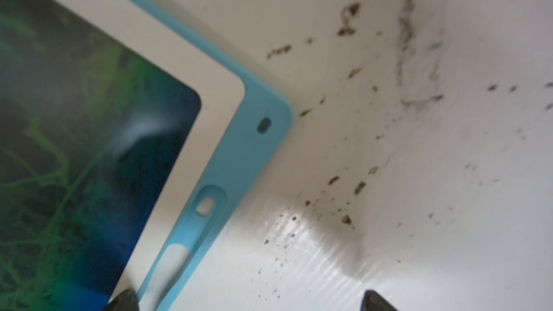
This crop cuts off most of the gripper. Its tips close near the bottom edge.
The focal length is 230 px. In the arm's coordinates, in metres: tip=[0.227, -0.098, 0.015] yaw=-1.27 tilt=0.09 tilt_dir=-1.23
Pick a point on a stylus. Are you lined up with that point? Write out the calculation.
Stylus: at (174, 257)
Spot straight below the gripper: (248, 288)
Offset right in the picture ~ -0.028 m
Offset up in the picture ~ 0.020 m
Picture right, in the arm's axes = (cos(yaw), sin(yaw)) = (cos(-1.27), sin(-1.27)) = (0.296, -0.955)
Picture up, in the arm's axes = (-sin(yaw), cos(yaw)) = (0.955, 0.296)
Move = offset right * picture right + offset up * picture up = -0.028 * (0.296, -0.955) + 0.020 * (0.955, 0.296) = (0.011, 0.033) m
Target = tip + move = (0.227, -0.098) + (0.011, 0.033) = (0.238, -0.065) m
Length of the move = sqrt(0.011**2 + 0.033**2) = 0.035 m
Lined up (within 0.02 m)? 0.035 >= 0.02, so no
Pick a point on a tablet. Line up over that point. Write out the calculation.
Tablet: at (104, 137)
Spot straight below the gripper: (248, 288)
Offset right in the picture ~ -0.042 m
Offset up in the picture ~ 0.066 m
Picture right, in the arm's axes = (cos(yaw), sin(yaw)) = (cos(-1.27), sin(-1.27)) = (0.296, -0.955)
Picture up, in the arm's axes = (-sin(yaw), cos(yaw)) = (0.955, 0.296)
Move = offset right * picture right + offset up * picture up = -0.042 * (0.296, -0.955) + 0.066 * (0.955, 0.296) = (0.051, 0.060) m
Target = tip + move = (0.227, -0.098) + (0.051, 0.060) = (0.278, -0.038) m
Length of the move = sqrt(0.051**2 + 0.060**2) = 0.079 m
Lined up before moving (within 0.02 m)? 0.079 >= 0.02, so no
